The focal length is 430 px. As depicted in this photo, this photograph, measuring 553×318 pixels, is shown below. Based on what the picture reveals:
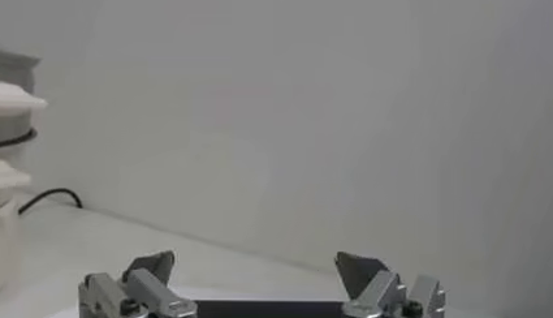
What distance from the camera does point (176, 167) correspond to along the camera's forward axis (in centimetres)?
60.5

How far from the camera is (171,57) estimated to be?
0.591 metres

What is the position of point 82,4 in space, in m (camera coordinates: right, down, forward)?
(-0.290, -0.231, 0.610)

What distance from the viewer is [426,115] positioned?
531mm

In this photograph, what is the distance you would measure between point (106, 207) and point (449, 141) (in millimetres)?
491

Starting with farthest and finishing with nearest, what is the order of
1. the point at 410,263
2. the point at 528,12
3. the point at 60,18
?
the point at 60,18, the point at 410,263, the point at 528,12

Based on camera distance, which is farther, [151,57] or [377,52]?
[151,57]

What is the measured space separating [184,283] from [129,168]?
8.92 inches

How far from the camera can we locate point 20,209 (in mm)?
577

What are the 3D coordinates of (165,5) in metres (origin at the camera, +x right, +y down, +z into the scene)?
(-0.156, -0.214, 0.584)

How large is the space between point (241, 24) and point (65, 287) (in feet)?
1.257

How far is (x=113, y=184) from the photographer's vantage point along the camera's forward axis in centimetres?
63.0

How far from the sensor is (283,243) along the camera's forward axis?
23.11 inches

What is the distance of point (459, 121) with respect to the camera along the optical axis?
0.524 meters

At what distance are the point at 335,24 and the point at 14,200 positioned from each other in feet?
1.352

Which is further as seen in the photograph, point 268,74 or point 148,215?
point 148,215

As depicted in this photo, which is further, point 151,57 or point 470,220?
point 151,57

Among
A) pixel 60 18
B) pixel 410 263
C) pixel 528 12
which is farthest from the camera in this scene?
pixel 60 18

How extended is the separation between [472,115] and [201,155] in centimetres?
34.7

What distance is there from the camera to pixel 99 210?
2.096ft

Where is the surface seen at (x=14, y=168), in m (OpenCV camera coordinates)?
(-0.202, 0.008, 0.310)

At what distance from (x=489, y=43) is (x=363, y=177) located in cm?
20.9

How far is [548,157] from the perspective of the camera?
0.512 meters
